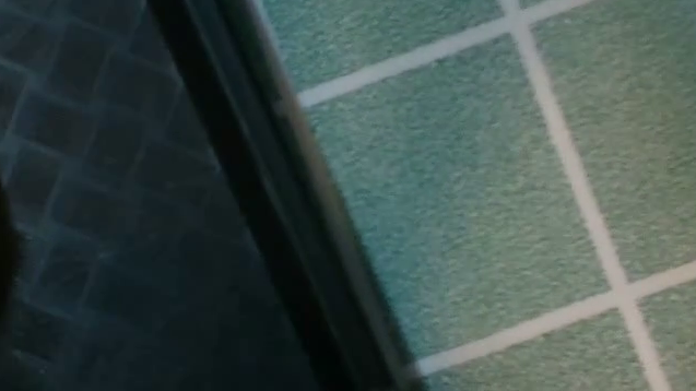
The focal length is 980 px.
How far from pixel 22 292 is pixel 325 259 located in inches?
1.91

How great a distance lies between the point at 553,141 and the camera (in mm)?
161

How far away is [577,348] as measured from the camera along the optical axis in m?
0.160

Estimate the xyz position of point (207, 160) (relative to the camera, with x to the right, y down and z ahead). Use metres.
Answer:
(-0.022, -0.006, 0.156)

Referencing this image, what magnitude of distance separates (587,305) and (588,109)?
0.031 metres

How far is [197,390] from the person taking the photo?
15.5cm

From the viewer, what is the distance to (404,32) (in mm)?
160

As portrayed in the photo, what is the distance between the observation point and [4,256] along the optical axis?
0.506 feet

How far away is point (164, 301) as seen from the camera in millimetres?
156

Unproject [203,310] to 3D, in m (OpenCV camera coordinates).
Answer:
(-0.023, 0.018, 0.156)

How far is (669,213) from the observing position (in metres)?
0.161

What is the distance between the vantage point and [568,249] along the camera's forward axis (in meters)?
0.160

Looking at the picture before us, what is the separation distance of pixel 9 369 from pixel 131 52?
2.13 inches

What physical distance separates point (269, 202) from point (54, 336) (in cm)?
4.0

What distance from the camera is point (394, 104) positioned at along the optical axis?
6.28 inches

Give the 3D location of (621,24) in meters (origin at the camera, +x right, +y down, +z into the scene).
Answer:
(0.043, -0.027, 0.161)

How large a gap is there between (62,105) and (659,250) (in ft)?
0.322
